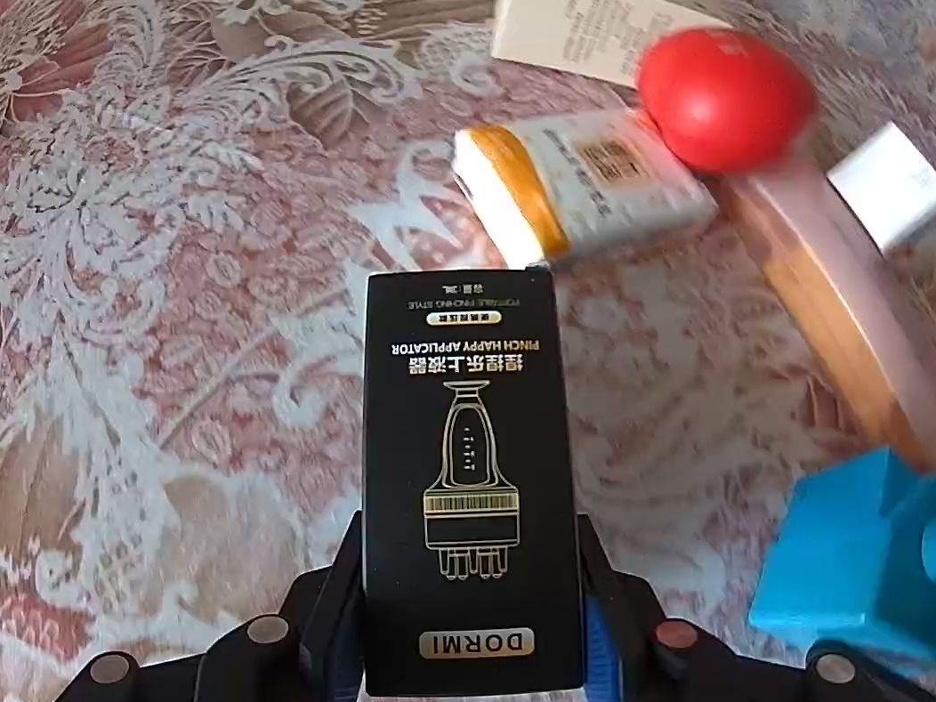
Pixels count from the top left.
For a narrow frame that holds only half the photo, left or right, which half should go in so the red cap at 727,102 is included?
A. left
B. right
B
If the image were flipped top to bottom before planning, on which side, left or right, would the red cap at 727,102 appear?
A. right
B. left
A
